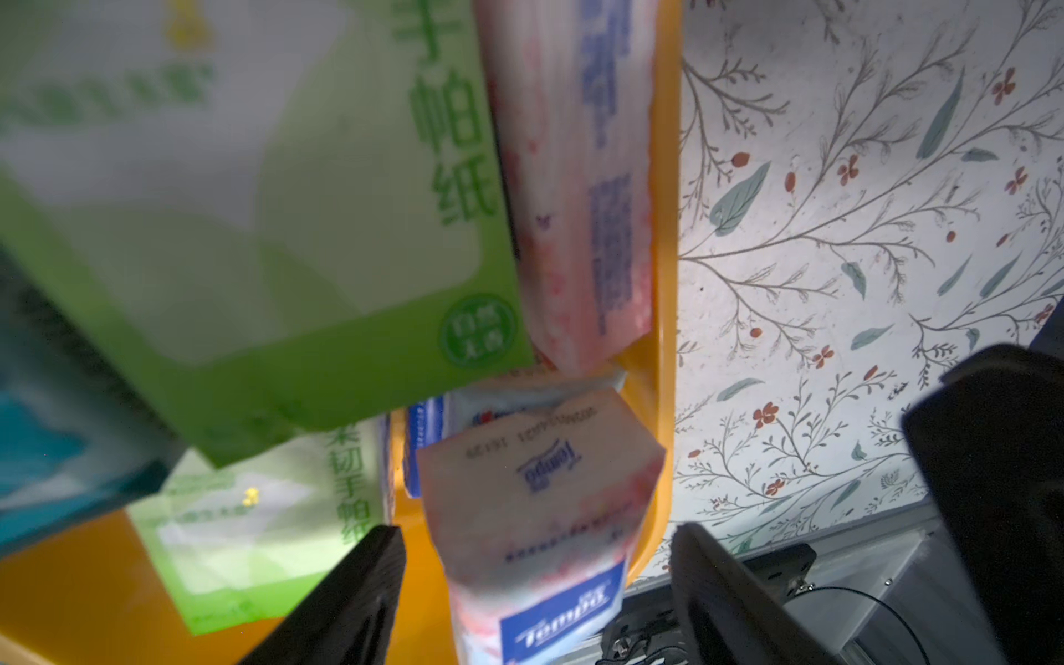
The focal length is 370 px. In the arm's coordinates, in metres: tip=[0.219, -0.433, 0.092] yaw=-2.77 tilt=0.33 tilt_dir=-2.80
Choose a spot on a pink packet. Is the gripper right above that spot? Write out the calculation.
Pink packet: at (540, 488)
Spot straight below the gripper: (531, 543)
Offset right in the image ≈ 0.000 m
Offset up in the image ≈ 0.027 m
Image right, in the arm's axes = (cos(yaw), sin(yaw)) = (cos(-2.77), sin(-2.77)) = (-0.932, -0.363)
Image up, in the arm's axes = (-sin(yaw), cos(yaw)) = (0.363, -0.932)
Move = offset right × image right + offset up × image up = 0.000 × (-0.932, -0.363) + 0.027 × (0.363, -0.932) = (0.010, -0.025) m
Goal = tip + move = (0.219, -0.433) + (0.010, -0.025) = (0.229, -0.458) m
Distance to move = √(0.010² + (-0.025)²) = 0.027 m
Lined up (within 0.02 m)? 0.027 ≥ 0.02, so no
